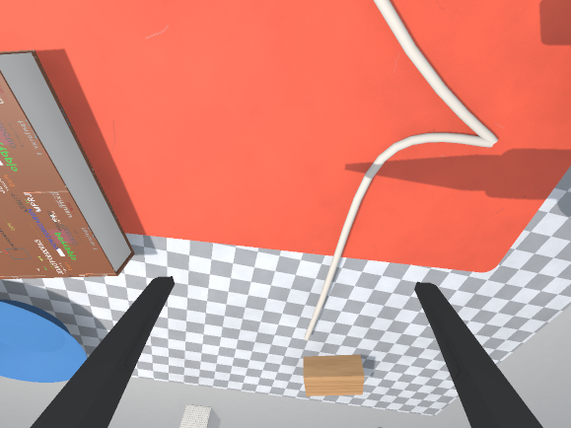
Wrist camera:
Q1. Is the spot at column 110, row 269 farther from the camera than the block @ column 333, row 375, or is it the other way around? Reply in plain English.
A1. Depth comparison of the spot at column 110, row 269 and the block @ column 333, row 375: the farther is the block @ column 333, row 375.

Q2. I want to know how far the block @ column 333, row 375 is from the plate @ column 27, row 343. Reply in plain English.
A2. Between the block @ column 333, row 375 and the plate @ column 27, row 343, the distance is 368 mm.

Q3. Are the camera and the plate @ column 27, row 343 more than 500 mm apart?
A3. Nope

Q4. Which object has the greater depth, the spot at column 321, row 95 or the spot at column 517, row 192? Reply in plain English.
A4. As for the spot at column 321, row 95 and the spot at column 517, row 192, the farther away is the spot at column 517, row 192.

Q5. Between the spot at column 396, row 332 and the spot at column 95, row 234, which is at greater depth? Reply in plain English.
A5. Looking at the spot at column 396, row 332 and the spot at column 95, row 234, the one further back is the spot at column 396, row 332.

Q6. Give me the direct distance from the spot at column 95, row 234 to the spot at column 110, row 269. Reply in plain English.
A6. The estimated distance from the spot at column 110, row 269 to the spot at column 95, row 234 is 33 mm.

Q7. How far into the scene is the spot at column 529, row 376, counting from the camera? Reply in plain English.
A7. The camera's distance to the spot at column 529, row 376 comes out to 1978 mm.

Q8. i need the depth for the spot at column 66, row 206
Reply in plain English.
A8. The z-distance from the camera to the spot at column 66, row 206 is 195 mm.

